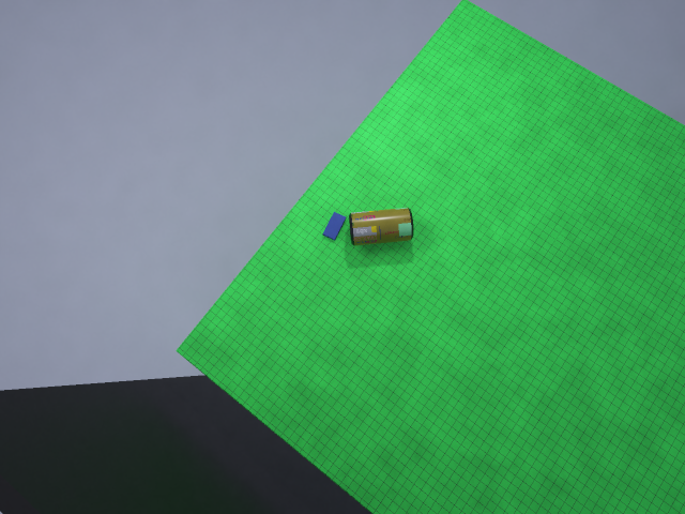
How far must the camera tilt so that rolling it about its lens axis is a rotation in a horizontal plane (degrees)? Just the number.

14

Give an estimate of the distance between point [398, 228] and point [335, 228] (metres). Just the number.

0.135

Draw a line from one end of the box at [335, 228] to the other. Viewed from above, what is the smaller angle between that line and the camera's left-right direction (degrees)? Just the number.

64

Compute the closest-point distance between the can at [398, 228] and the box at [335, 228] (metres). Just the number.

0.012

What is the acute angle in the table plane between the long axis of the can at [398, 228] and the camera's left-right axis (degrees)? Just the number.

5

